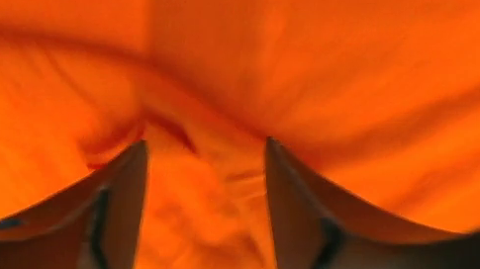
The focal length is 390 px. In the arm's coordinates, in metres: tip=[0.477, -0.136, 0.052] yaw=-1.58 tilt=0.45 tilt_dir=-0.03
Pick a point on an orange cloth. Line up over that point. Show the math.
Orange cloth: at (204, 6)
Going straight down, the gripper lands at: (204, 133)
Offset right in the picture ≈ 0.001 m
Offset up in the picture ≈ 0.049 m
Picture right, in the arm's axes = (cos(yaw), sin(yaw)) = (cos(-1.58), sin(-1.58)) = (-0.009, -1.000)
Picture up, in the arm's axes = (-sin(yaw), cos(yaw)) = (1.000, -0.009)
Move = offset right × picture right + offset up × picture up = 0.001 × (-0.009, -1.000) + 0.049 × (1.000, -0.009) = (0.049, -0.001) m
Target = tip + move = (0.477, -0.136) + (0.049, -0.001) = (0.526, -0.137) m
Distance to move = √(0.049² + (-0.001)²) = 0.049 m
Lined up to begin with (within 0.02 m)? 0.049 ≥ 0.02, so no
